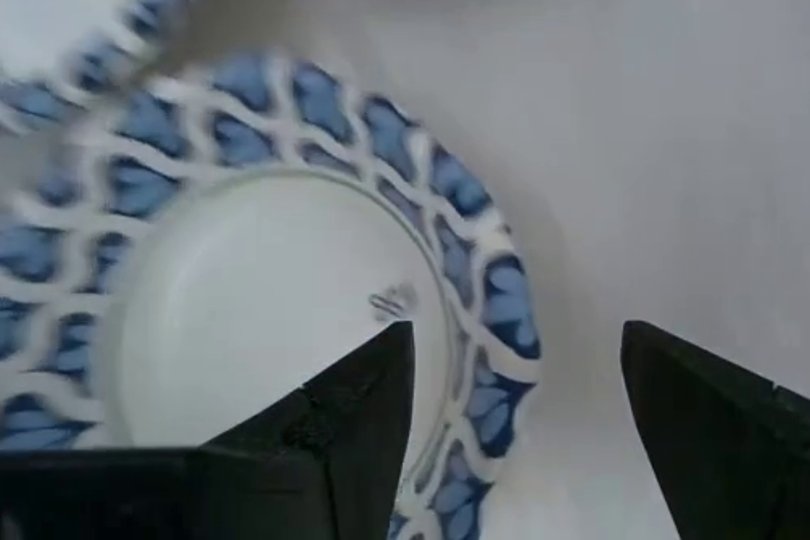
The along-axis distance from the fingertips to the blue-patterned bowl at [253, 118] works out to 0.08 meters.
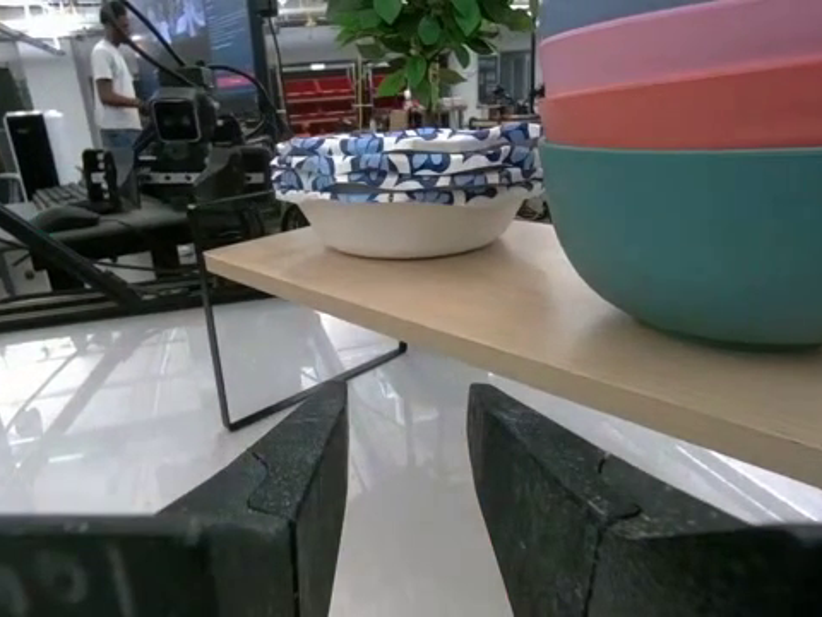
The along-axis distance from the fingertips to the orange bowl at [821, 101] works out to 0.04 meters.
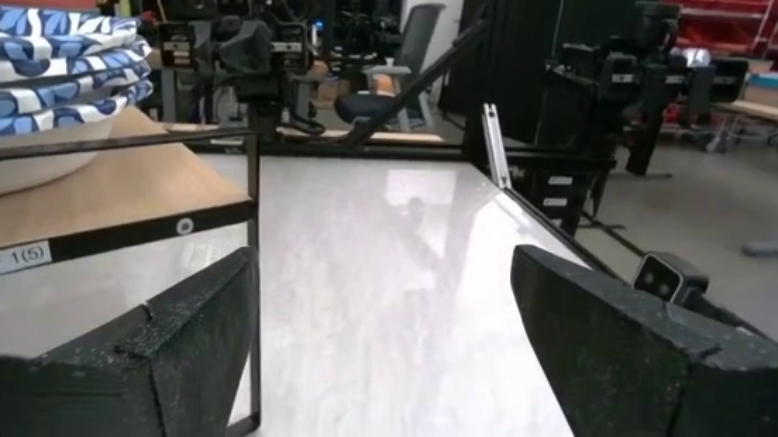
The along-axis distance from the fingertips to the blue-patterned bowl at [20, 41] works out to 0.08 meters.
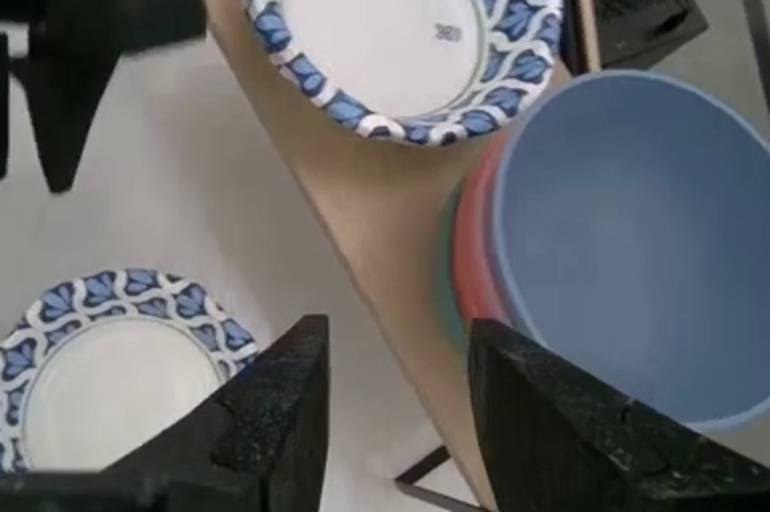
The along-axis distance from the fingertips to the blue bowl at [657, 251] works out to 0.19 meters.
